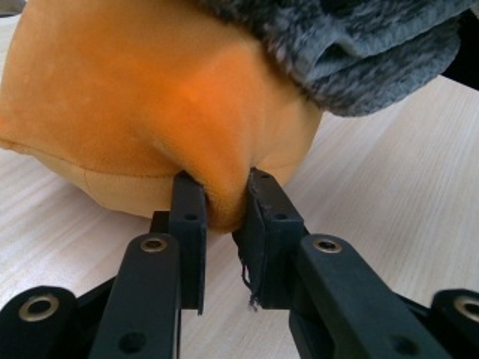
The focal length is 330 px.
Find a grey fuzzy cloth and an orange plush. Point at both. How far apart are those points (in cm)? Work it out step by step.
Grey fuzzy cloth: at (364, 50), depth ~ 9.2 cm
Orange plush: at (145, 93), depth ~ 9.9 cm
Offset in the image plane ~ 6.4 cm
Depth offset = 9.9 - 9.2 = 0.7 cm
Distance = sqrt(offset in the image plane**2 + depth offset**2) = sqrt(6.4**2 + 0.7**2) = 6.4 cm
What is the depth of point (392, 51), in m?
0.10
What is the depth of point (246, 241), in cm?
9.2
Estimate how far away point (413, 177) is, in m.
0.21
